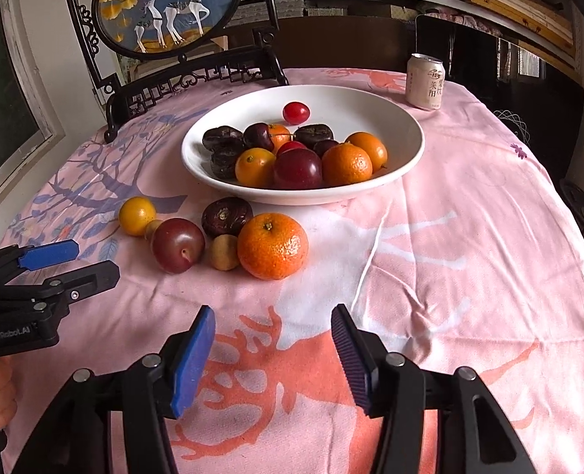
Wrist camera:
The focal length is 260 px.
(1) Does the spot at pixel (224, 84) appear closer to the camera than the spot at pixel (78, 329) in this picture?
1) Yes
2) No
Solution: 2
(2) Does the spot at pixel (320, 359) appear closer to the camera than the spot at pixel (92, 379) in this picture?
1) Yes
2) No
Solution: 2
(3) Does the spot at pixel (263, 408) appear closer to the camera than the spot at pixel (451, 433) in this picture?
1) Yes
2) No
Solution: 2
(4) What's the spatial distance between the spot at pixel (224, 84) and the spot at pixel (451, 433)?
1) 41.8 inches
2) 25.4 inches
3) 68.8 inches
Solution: 2
